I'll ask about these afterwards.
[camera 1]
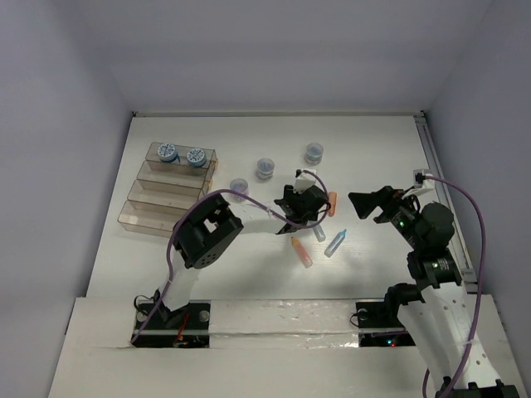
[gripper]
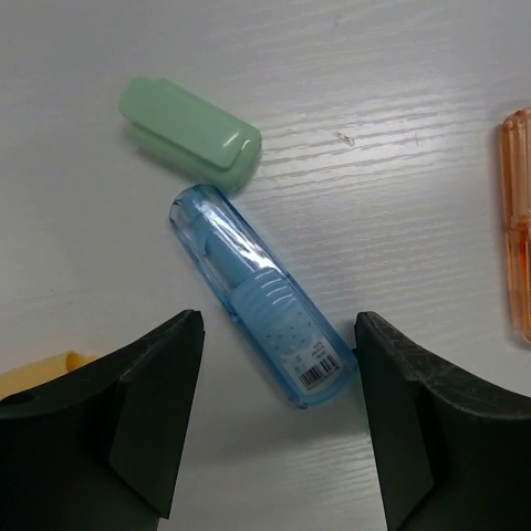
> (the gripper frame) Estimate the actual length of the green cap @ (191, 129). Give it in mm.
That's around 48 millimeters.
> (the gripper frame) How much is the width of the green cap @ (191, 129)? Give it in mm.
Maybe 24 millimeters.
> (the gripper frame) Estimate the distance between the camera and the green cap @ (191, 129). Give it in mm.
Maybe 138 millimeters.
